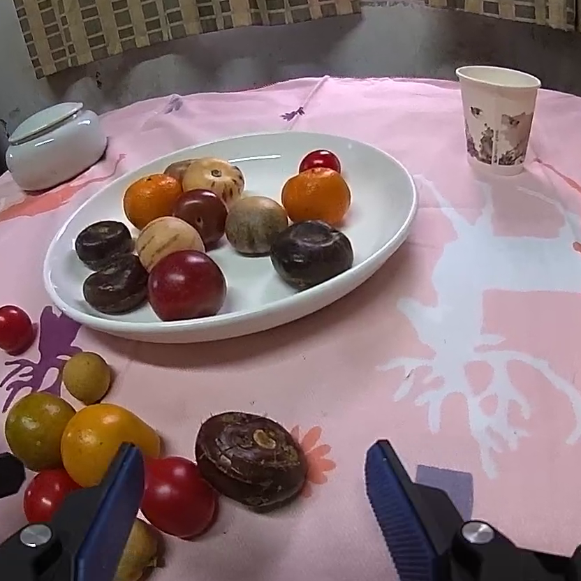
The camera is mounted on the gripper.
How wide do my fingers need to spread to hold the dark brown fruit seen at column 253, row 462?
0.043 m.

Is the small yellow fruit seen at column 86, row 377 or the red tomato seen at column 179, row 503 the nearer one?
The red tomato.

